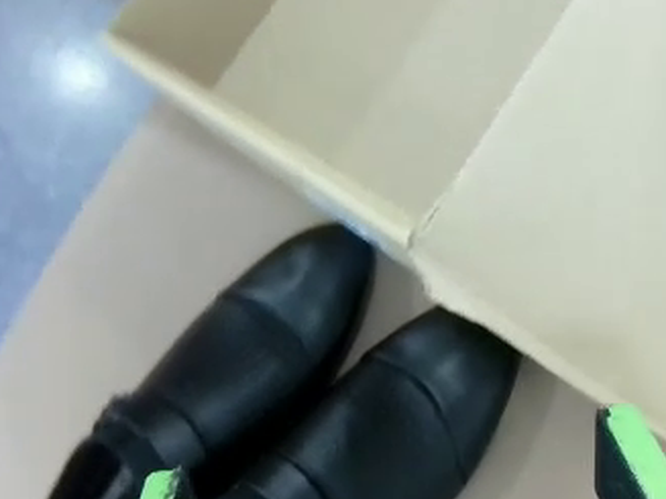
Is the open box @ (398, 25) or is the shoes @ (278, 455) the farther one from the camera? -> the open box
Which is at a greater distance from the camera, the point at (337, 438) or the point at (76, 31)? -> the point at (76, 31)
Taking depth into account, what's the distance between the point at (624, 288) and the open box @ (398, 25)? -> approx. 230 mm
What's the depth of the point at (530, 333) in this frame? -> approx. 327 mm
